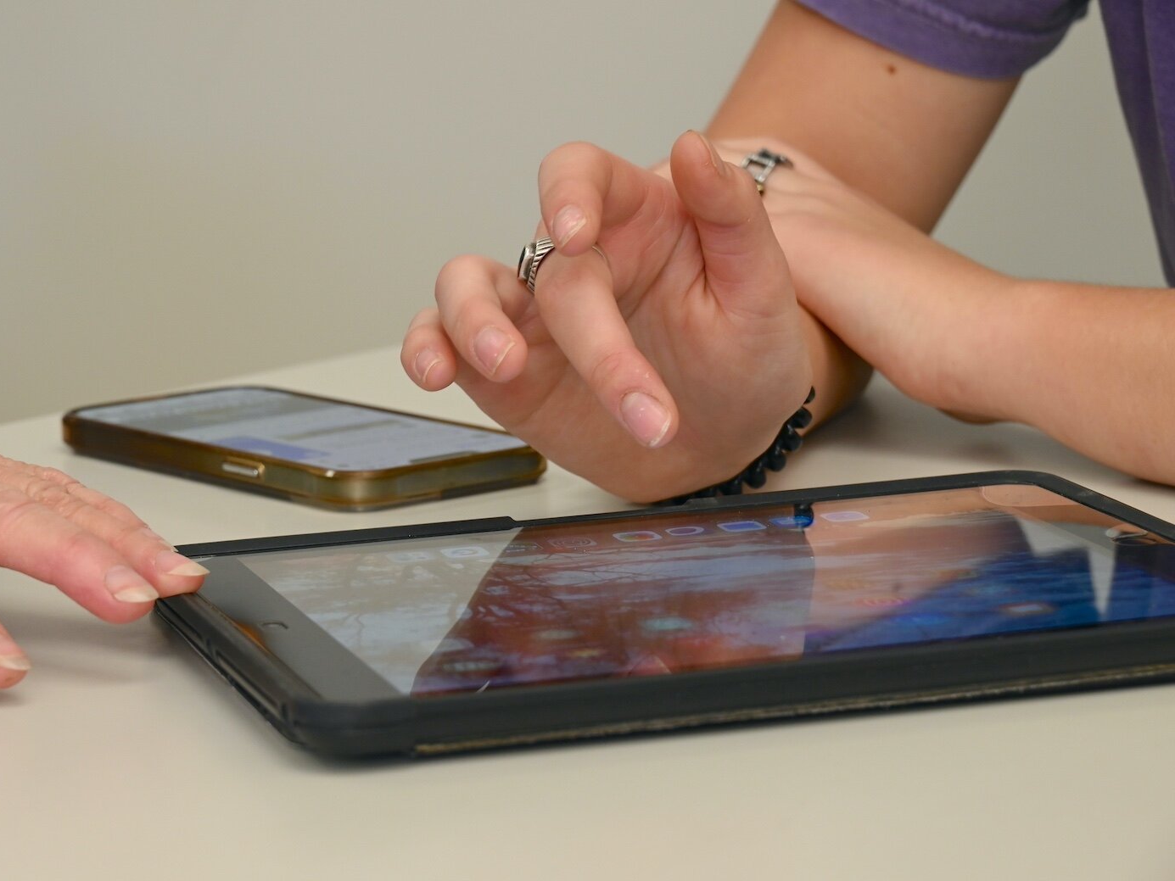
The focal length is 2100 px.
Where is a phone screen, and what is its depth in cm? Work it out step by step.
Location: (303, 429)
Edges: (79, 412), (523, 445)
Span in pixels = √((523 − 79)² + (445 − 412)²) = 445 px
Real span ≈ 13.1 cm
Depth = focal length × real span ÷ span in pixels = 2100 × 13.1 ÷ 445 = 61.8 cm
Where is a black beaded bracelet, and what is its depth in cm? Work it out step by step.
Location: (760, 461)
Edges: (663, 504), (815, 398)
Span in pixels = √((815 − 663)² + (504 − 398)²) = 185 px
Real span ≈ 5.3 cm
Depth = focal length × real span ÷ span in pixels = 2100 × 5.3 ÷ 185 = 60.2 cm
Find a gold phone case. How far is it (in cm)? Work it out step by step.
Location: (299, 473)
Edges: (64, 437), (532, 482)
Span in pixels = √((532 − 64)² + (482 − 437)²) = 470 px
Real span ≈ 13.1 cm
Depth = focal length × real span ÷ span in pixels = 2100 × 13.1 ÷ 470 = 58.5 cm
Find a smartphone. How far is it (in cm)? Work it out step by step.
Location: (304, 448)
Edges: (64, 423), (544, 468)
Span in pixels = √((544 − 64)² + (468 − 423)²) = 482 px
Real span ≈ 13.8 cm
Depth = focal length × real span ÷ span in pixels = 2100 × 13.8 ÷ 482 = 60.1 cm
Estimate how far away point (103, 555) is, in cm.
46.1
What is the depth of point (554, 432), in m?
0.555
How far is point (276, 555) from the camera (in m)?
0.484
